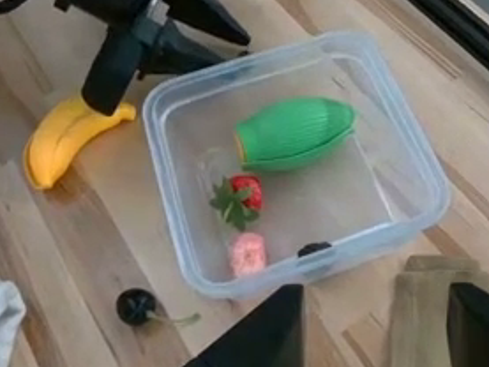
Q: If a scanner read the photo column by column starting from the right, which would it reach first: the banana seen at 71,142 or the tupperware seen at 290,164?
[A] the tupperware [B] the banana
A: [A]
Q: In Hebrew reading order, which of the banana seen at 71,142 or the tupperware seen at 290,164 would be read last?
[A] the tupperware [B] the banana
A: [B]
